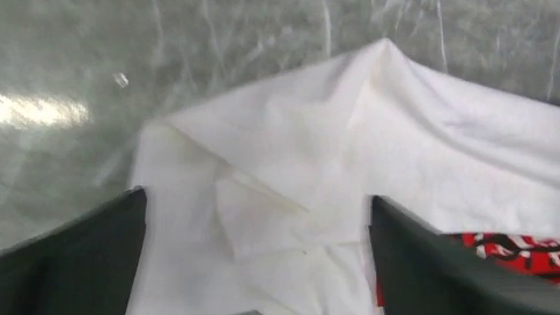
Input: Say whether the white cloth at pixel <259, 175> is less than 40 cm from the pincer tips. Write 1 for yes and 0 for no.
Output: 1
